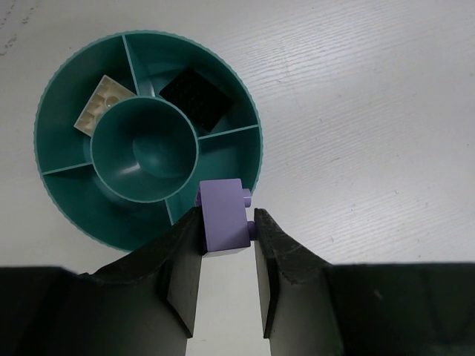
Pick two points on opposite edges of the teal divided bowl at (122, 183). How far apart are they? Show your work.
Actual size ≈ 14.6 cm
Edges: (43, 181), (241, 81)
Size in the image = √((241 - 43)² + (181 - 81)²) = 222 px
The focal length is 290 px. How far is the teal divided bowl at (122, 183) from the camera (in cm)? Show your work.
Depth = focal length · actual size / size in the image = 290 · 14.6 / 222 = 19.1 cm
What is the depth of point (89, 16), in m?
0.260
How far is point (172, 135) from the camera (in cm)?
25.9
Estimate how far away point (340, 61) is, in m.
0.290
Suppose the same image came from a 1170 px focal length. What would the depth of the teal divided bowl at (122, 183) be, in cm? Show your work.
Depth = focal length · actual size / size in the image = 1170 · 14.6 / 222 = 76.9 cm
